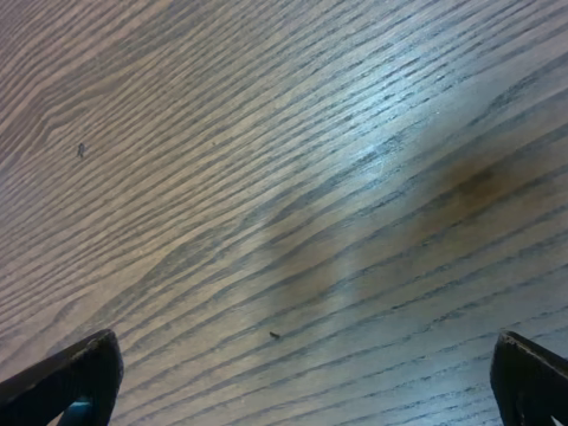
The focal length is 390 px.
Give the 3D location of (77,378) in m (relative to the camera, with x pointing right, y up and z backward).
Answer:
(-0.042, -0.034, -0.081)

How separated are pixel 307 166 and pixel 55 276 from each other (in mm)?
159

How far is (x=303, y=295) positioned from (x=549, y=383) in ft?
0.337

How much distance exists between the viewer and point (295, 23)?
0.147 meters

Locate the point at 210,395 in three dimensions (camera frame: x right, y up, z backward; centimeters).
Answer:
(-3.6, -9.0, -19.1)

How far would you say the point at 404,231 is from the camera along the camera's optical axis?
0.472ft

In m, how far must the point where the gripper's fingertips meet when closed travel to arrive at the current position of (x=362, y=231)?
0.067

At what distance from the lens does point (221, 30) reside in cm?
15.9

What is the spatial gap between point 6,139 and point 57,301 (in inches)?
3.65

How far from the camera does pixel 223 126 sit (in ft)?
0.542

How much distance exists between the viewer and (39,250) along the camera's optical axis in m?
0.218

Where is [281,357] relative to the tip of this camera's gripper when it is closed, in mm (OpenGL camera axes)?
(-6, -31, -78)

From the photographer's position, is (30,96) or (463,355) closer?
(463,355)

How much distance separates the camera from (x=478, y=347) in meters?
0.140

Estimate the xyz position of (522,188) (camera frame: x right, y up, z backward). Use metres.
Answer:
(0.082, 0.008, -0.127)

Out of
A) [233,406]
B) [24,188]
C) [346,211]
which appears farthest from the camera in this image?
[24,188]

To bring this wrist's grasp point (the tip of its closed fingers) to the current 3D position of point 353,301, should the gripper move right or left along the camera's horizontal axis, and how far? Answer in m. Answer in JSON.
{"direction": "right", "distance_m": 0.024}

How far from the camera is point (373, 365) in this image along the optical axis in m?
0.157

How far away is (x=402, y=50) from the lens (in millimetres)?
134

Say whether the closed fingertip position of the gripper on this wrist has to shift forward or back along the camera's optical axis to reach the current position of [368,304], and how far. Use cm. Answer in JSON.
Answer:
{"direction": "forward", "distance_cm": 5.9}

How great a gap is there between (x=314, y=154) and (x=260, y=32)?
0.053 m

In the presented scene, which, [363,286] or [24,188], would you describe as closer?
[363,286]

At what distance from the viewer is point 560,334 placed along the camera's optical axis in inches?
5.09

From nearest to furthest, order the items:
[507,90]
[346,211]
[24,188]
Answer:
[507,90], [346,211], [24,188]

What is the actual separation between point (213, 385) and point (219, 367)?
0.43 inches

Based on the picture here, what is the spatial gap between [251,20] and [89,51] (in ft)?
0.278

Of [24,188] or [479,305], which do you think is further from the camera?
[24,188]
